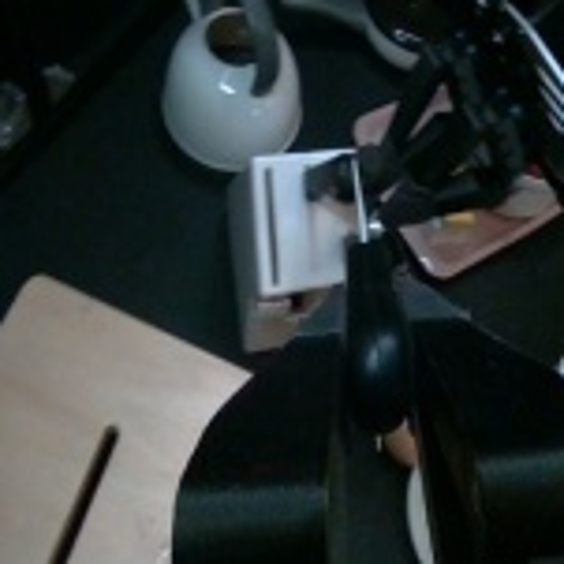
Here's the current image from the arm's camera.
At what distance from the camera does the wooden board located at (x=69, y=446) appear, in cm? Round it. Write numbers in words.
Thirty centimetres
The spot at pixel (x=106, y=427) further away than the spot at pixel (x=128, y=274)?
No
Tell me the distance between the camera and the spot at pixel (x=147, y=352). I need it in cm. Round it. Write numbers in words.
Thirty-two centimetres
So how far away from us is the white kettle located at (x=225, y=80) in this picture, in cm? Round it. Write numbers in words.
Forty-eight centimetres
